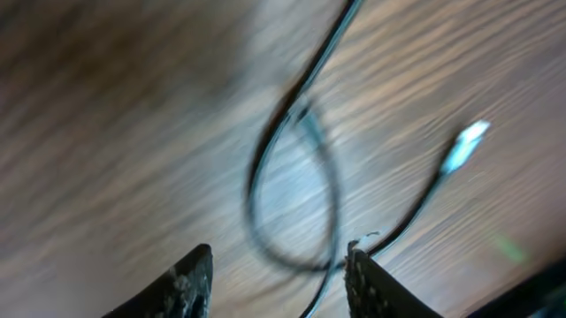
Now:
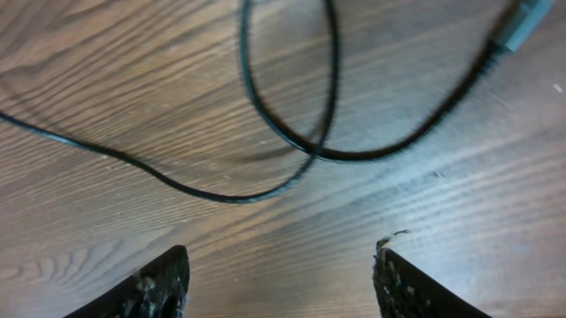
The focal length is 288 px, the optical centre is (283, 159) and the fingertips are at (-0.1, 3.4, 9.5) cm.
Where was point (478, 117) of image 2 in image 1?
[435, 205]
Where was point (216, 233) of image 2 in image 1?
out of view
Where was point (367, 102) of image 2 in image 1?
[363, 218]
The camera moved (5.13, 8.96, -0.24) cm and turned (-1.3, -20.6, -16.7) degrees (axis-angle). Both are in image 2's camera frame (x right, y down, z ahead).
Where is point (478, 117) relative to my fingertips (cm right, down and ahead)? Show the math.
In image 1: (435, 205)
Lens distortion: small
With the camera's turn undone = (435, 205) rotated by (1.3, 20.6, 16.7) degrees = (575, 284)
Parallax in y = 284 - 117 = 167 px
Pixels from centre = 284 - 159 = 125 px
Depth = (focal length * move down - pixels from centre * move ahead) / parallax = (288 * 8.96 - 125 * (-0.24)) / 167 = (2580.48 - (-30)) / 167 = 2610.48 / 167 = 15.6 cm
Right of the camera: about 10.7 cm
Down from the camera: about -2.4 cm
From the fingertips = (right, down, depth) - fingertips = (10.7, -2.4, 15.6) - (-0.1, 3.4, 9.5) = (10.8, -5.8, 6.1) cm
Would the fingertips close on that exact spot? no
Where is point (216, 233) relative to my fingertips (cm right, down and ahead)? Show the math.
In image 1: out of view, so can't triangulate
Estimated depth: about 24.6 cm
Right of the camera = (x - centre x) * depth / focal length = (216 - 283) * 24.6 / 288 = -5.7 cm
Down from the camera = (y - centre y) * depth / focal length = (233 - 159) * 24.6 / 288 = 6.3 cm
From the fingertips = (right, down, depth) - fingertips = (-5.7, 6.3, 24.6) - (-0.1, 3.4, 9.5) = (-5.6, 2.9, 15.1) cm
Would the fingertips close on that exact spot? no
